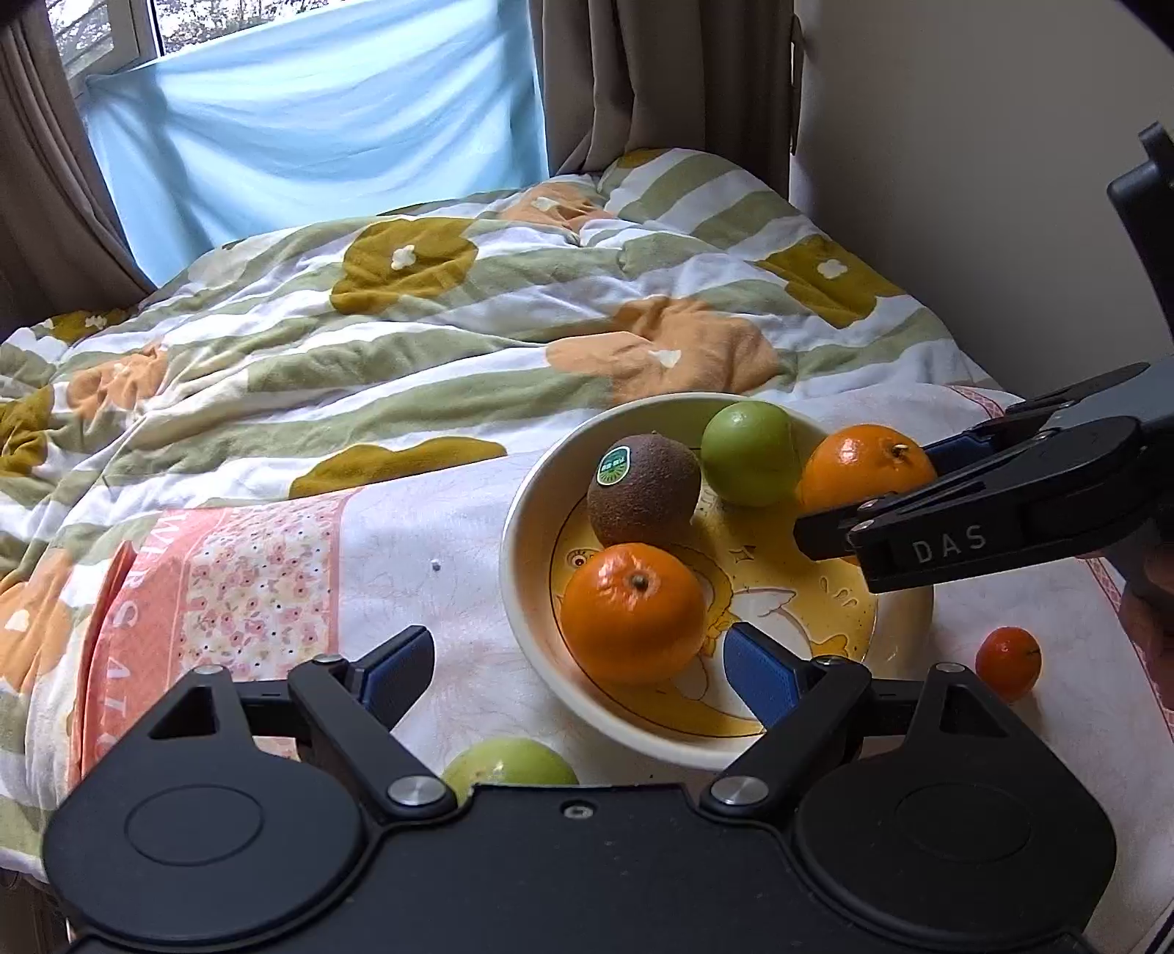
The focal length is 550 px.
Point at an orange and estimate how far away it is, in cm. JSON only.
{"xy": [633, 613], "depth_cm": 19.6}
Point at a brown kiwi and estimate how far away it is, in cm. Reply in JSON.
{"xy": [644, 489], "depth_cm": 23.8}
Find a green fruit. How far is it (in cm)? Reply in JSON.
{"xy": [749, 453], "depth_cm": 24.8}
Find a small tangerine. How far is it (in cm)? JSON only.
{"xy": [1007, 663], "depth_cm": 18.8}
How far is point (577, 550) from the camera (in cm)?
26.5
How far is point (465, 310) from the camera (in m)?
0.713
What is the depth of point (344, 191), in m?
1.115
